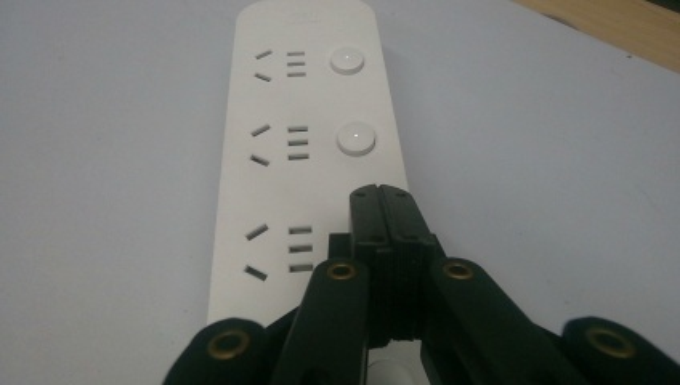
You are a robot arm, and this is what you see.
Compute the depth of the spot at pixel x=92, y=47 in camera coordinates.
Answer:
Approximately 199 mm.
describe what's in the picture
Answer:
a black gripper with brass-coloured rings at its joints is held over a white power strip lying on a light grey surface.
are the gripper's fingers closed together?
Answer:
yes, they're closed
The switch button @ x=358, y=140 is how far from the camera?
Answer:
About 131 mm.
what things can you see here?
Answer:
there's a white power strip with round buttons and a black gripper, on a pale surface with a bit of wood-coloured surface in the corner.
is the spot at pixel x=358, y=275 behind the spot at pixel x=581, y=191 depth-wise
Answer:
no
